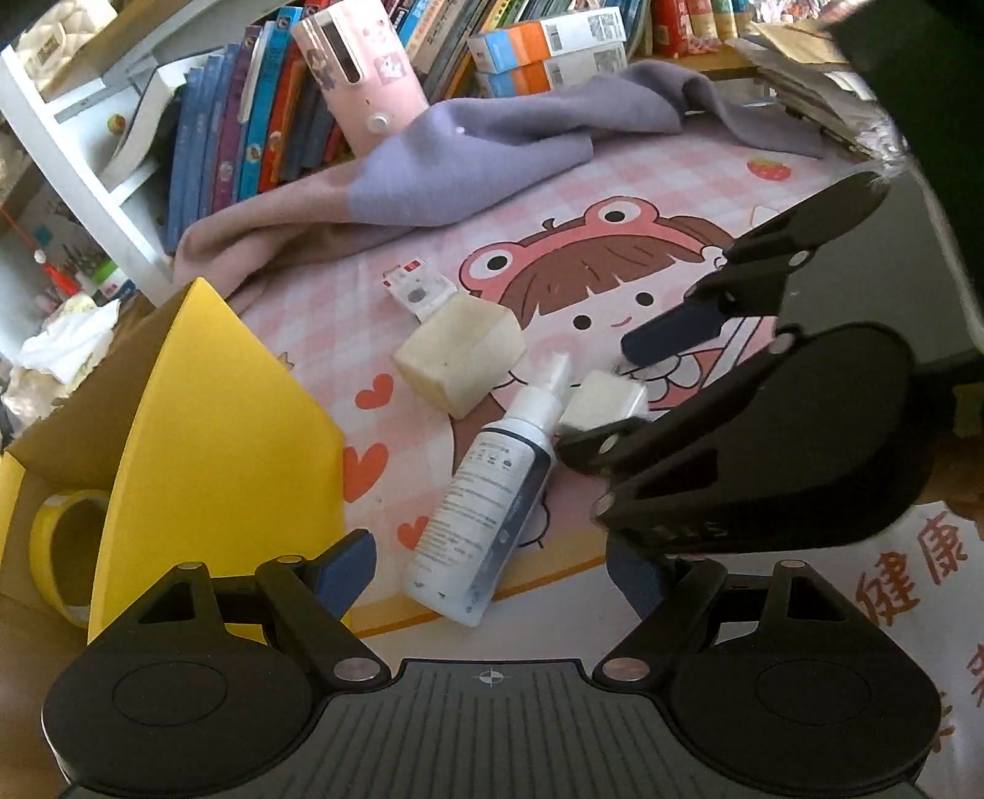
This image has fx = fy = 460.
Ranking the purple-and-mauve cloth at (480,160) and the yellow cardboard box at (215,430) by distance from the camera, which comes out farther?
The purple-and-mauve cloth is the more distant one.
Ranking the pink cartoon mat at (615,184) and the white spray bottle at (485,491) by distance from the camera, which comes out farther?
The pink cartoon mat is the more distant one.
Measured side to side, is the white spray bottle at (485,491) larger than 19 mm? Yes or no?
Yes.
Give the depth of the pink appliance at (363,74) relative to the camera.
That's 28.3 cm.
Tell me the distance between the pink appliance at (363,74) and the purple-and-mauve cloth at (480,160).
My estimate is 13.7 cm.
